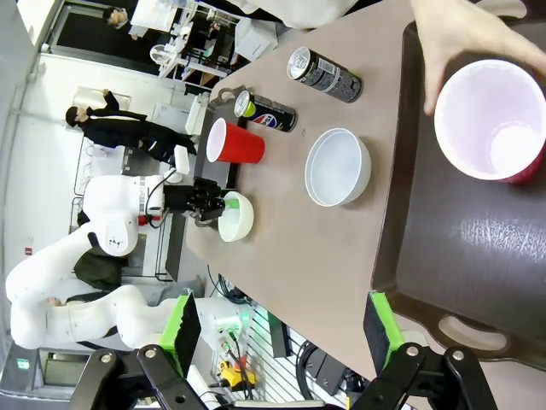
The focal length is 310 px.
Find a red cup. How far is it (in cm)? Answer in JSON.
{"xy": [230, 144], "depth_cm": 61.1}
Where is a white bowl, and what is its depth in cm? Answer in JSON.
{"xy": [338, 166], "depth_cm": 47.1}
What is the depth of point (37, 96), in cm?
275.6
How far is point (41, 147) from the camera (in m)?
2.881
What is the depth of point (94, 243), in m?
0.593
